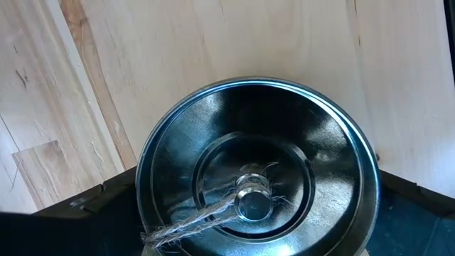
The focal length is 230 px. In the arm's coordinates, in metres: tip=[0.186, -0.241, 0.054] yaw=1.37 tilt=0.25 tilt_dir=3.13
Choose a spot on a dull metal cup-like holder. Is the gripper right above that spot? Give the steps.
Dull metal cup-like holder: pixel (257, 177)
Where the gripper would land: (250, 170)
Gap right in the image ~ 0.001 m
Gap up in the image ~ 0.006 m (measured in the arm's xy plane; from this camera angle, the point appears below the landing spot)
Image right, in the arm's axes = (cos(yaw), sin(yaw)) = (cos(1.37), sin(1.37)) = (0.199, 0.980)
Image up, in the arm's axes = (-sin(yaw), cos(yaw)) = (-0.980, 0.199)
Move = gap right * image right + gap up * image up = 0.001 * (0.199, 0.980) + 0.006 * (-0.980, 0.199) = (-0.006, 0.002) m
New position = tip + move = (0.186, -0.241) + (-0.006, 0.002) = (0.180, -0.239) m
Distance to move = sqrt((-0.006)**2 + 0.002**2) = 0.006 m
Lined up (within 0.02 m)? 0.006 < 0.02, so yes
